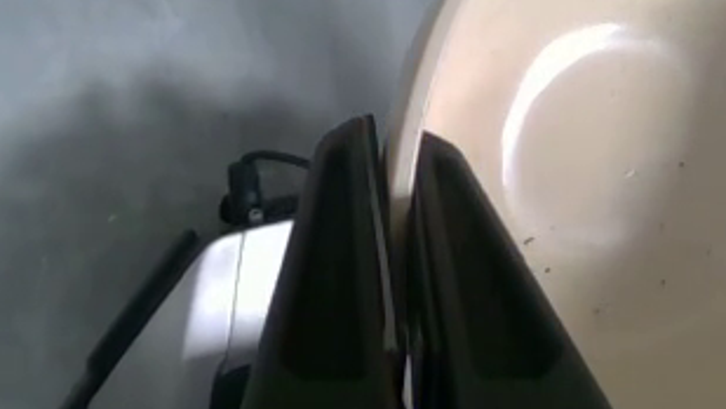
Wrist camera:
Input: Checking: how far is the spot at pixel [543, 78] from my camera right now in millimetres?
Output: about 160 mm
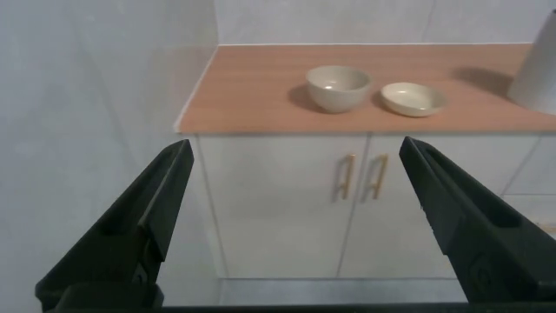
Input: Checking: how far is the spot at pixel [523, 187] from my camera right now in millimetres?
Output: about 741 mm
